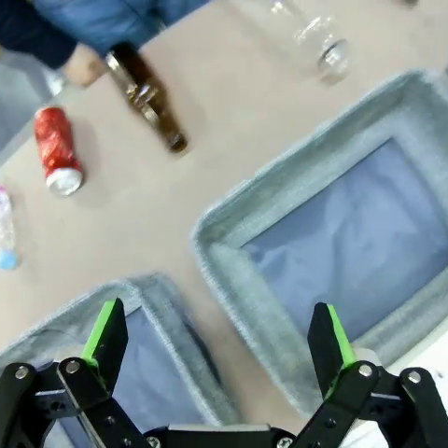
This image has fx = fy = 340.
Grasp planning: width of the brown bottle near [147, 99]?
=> 5.1cm
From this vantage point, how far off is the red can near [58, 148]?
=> 43.5cm
